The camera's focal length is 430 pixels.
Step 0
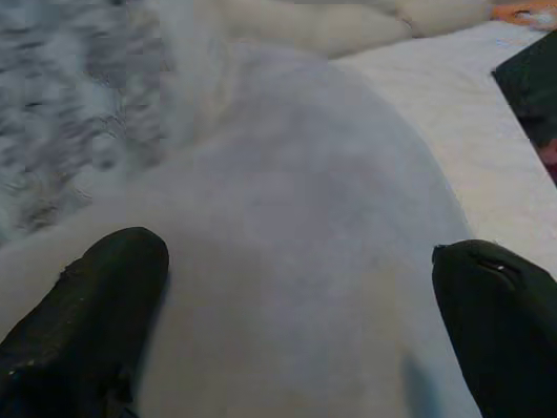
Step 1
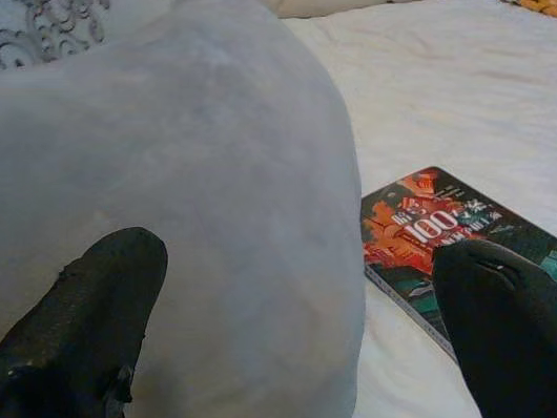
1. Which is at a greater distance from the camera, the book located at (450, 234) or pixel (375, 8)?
pixel (375, 8)
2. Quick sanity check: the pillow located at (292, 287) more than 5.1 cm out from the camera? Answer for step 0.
yes
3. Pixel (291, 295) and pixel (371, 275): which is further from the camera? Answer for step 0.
pixel (371, 275)
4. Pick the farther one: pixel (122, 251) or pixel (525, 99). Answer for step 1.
pixel (525, 99)
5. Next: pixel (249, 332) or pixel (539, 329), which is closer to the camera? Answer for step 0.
pixel (539, 329)
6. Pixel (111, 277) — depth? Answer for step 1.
7.5 cm
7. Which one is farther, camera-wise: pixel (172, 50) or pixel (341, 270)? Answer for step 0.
pixel (172, 50)
